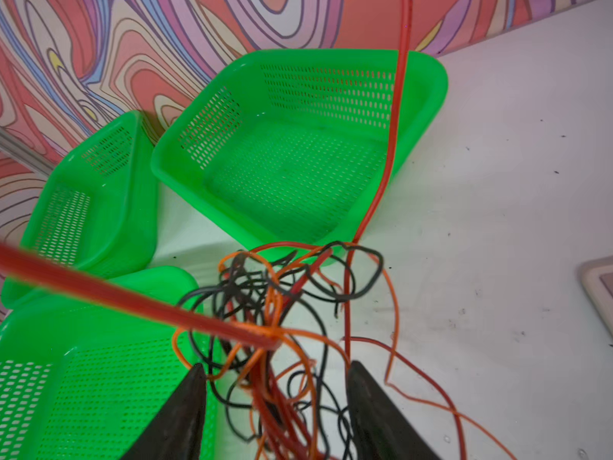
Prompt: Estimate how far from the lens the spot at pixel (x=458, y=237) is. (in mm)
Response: I'd estimate 289 mm.

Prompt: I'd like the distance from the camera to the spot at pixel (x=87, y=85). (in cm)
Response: Depth: 47.6 cm.

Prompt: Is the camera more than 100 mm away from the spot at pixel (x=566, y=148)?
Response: Yes

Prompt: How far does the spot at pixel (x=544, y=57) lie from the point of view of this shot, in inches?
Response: The depth is 14.4 in.

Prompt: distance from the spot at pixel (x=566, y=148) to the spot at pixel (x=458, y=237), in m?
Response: About 0.137 m.

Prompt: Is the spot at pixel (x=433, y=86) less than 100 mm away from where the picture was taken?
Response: No

